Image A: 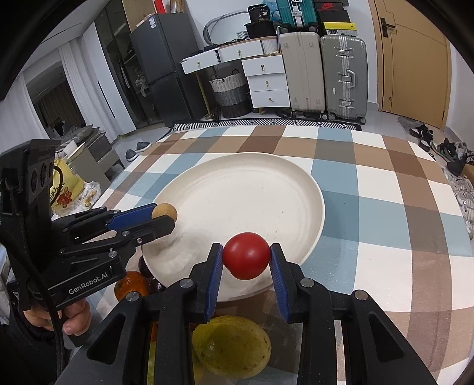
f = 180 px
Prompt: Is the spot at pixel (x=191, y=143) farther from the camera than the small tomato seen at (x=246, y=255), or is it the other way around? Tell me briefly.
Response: The spot at pixel (x=191, y=143).

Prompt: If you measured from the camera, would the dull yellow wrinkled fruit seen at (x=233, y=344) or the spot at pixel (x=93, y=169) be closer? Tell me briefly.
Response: The dull yellow wrinkled fruit seen at (x=233, y=344) sits closer.

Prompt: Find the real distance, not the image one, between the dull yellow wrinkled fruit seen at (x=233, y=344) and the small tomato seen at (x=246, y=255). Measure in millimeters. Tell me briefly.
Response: Just about 63 mm.

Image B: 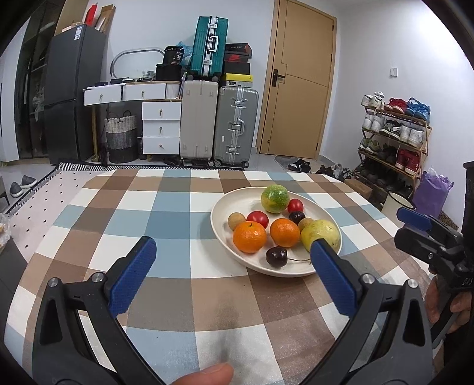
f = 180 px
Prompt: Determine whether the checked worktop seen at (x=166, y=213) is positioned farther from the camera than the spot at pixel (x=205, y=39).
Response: no

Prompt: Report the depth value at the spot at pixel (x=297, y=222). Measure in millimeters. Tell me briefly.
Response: Estimated at 352 mm.

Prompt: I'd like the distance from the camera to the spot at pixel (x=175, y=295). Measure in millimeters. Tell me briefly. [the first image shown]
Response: 67 mm.

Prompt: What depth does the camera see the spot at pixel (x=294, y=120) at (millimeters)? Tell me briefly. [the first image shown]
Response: Somewhere near 1555 mm.

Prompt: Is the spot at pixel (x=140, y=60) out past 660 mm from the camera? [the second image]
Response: yes

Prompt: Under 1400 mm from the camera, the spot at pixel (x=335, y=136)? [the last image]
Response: no

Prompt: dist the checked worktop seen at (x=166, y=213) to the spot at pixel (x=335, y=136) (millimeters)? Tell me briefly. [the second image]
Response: 3024 mm or so.

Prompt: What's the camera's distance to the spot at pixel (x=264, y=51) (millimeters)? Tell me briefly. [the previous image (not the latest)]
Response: I'd estimate 1166 mm.

